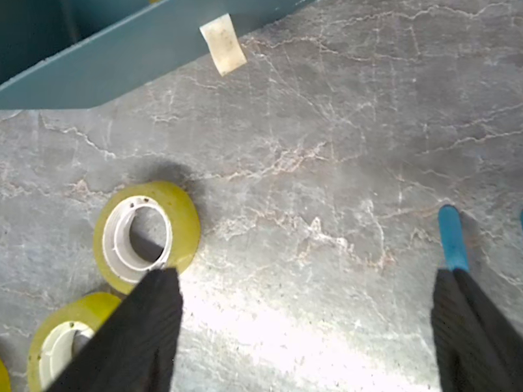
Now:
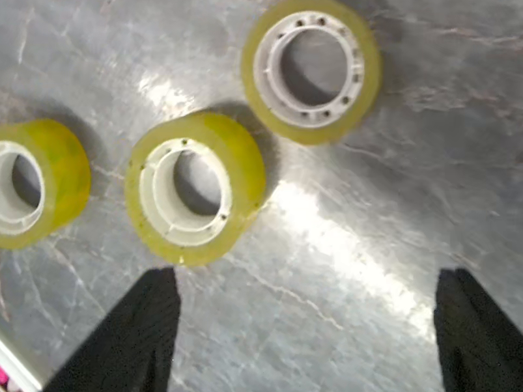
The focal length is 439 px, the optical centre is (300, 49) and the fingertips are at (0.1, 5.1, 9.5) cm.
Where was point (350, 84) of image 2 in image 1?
[168, 238]
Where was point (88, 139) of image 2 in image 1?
[4, 351]
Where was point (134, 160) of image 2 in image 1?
[32, 354]
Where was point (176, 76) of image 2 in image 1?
[61, 274]
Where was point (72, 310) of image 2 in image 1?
out of view
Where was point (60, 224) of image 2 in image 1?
out of view
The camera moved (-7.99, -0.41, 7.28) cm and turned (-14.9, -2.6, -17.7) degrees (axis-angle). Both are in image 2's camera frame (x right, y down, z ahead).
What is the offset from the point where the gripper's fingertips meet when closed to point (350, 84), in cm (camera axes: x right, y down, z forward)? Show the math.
Same point in image 1: (168, 238)
Lens distortion: small
With the camera's turn undone = (168, 238) rotated by (14.9, 2.6, 17.7) degrees = (166, 73)
Disparity in x = 166 − 350 = -184 px
Pixels from centre = 166 − 300 = -134 px
Depth = (focal length × move right − pixels from centre × move ahead) / disparity = (439 × (-7.99) − (-134) × 7.28) / (-184) = (-3507.61 − (-975.52)) / (-184) = -2532.09 / (-184) = 13.8 cm
Right of the camera = (x − centre x) × depth / focal length = (350 − 300) × 13.8 / 439 = 1.6 cm
Down from the camera = (y − centre y) × depth / focal length = (84 − 49) × 13.8 / 439 = 1.1 cm
Offset = (right, down, depth) − fingertips = (1.6, 1.1, 13.8) − (0.1, 5.1, 9.5) = (1.5, -4.0, 4.3) cm
Would closing now pinch that exact spot? no
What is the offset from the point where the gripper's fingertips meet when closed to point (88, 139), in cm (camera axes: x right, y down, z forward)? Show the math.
Same point in image 1: (4, 351)
Lens distortion: small
With the camera's turn undone = (4, 351) rotated by (14.9, 2.6, 17.7) degrees = (9, 118)
Disparity in x = 9 − 88 = -79 px
Pixels from centre = 9 − 300 = -291 px
Depth = (focal length × move right − pixels from centre × move ahead) / disparity = (439 × (-7.99) − (-291) × 7.28) / (-79) = (-3507.61 − (-2118.48)) / (-79) = -1389.13 / (-79) = 17.6 cm
Right of the camera ≈ -8.5 cm
Down from the camera ≈ 3.4 cm
Offset = (right, down, depth) − fingertips = (-8.5, 3.4, 17.6) − (0.1, 5.1, 9.5) = (-8.6, -1.7, 8.1) cm
Would closing now pinch that exact spot? no
